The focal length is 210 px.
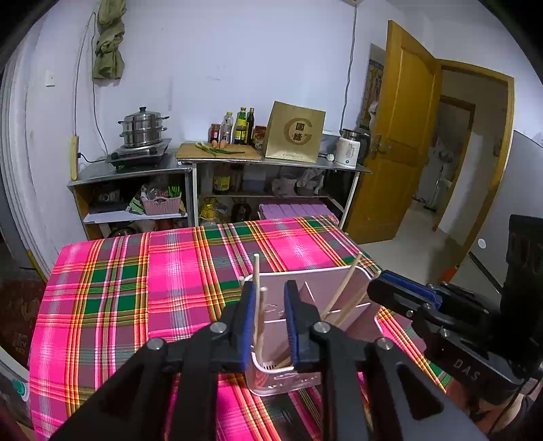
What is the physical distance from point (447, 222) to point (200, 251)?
321.6 cm

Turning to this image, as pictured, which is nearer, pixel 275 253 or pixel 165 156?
pixel 275 253

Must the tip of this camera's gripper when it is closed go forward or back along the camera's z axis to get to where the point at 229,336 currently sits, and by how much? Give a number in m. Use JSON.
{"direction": "back", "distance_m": 0.053}

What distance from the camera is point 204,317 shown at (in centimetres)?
30.4

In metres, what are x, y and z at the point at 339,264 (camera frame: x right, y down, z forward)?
(0.163, 0.072, 0.455)

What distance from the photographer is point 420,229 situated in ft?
7.691

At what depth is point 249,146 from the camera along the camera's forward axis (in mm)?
1243

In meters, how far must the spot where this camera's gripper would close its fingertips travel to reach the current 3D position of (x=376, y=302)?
0.082

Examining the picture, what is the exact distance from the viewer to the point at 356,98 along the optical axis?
4.450 feet

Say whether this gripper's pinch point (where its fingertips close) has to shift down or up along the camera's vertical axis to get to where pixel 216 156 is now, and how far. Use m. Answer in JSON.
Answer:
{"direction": "up", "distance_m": 0.408}

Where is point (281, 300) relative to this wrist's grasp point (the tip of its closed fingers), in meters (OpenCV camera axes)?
(0.015, 0.043, 0.103)

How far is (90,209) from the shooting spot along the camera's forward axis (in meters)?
0.909

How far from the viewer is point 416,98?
106.1 centimetres

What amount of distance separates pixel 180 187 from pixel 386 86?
1.470m

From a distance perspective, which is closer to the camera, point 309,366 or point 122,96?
point 309,366

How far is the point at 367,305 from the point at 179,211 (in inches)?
41.55

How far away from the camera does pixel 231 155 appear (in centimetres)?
100.1

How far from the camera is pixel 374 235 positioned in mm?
1793

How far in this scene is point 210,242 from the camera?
46.3 cm

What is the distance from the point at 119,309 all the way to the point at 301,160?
1.088 m

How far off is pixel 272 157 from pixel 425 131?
145.9cm

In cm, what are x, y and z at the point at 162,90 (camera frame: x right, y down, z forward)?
(-69.0, -92.6, 98.8)

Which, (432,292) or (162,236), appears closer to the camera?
(432,292)

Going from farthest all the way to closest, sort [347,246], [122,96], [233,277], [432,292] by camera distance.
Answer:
[122,96] > [347,246] > [233,277] > [432,292]

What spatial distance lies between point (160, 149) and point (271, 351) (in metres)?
1.037

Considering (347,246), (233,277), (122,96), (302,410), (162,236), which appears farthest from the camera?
(122,96)

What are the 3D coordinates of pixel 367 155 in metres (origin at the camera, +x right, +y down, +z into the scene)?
(0.640, -0.503, 1.175)
